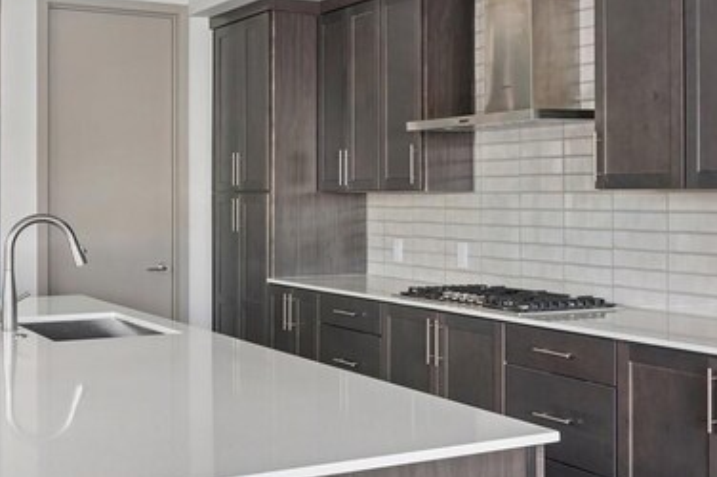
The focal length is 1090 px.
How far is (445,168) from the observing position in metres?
5.06

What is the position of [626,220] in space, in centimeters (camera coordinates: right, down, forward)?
(105, -7, 422)

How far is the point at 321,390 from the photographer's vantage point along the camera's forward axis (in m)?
2.49

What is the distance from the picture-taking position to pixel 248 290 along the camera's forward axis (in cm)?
606

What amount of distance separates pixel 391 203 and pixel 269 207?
2.15 feet

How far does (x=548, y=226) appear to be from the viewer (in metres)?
4.66

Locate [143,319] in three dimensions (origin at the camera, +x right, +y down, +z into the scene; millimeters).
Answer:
(-780, 295, 3967)

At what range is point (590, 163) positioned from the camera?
4.38 metres

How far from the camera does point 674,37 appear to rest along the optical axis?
3.56m

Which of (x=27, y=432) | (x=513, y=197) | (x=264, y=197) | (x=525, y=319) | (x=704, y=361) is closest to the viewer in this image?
(x=27, y=432)

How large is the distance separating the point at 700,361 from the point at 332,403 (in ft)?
4.35

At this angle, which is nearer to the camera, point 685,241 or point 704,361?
point 704,361

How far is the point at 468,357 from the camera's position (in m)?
4.16

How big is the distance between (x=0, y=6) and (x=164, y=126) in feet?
3.71

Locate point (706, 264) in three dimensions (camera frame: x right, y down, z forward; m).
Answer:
(1.25, 0.09, 3.87)

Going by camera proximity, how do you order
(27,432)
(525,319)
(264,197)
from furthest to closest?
1. (264,197)
2. (525,319)
3. (27,432)

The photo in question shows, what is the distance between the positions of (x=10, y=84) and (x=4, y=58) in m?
0.15

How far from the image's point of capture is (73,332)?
409 cm

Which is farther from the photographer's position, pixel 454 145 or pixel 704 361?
pixel 454 145

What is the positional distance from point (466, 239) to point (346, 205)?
1017 mm

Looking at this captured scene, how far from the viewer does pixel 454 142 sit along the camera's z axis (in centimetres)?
510

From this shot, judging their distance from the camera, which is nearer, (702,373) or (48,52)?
(702,373)

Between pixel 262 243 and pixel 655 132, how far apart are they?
274 cm
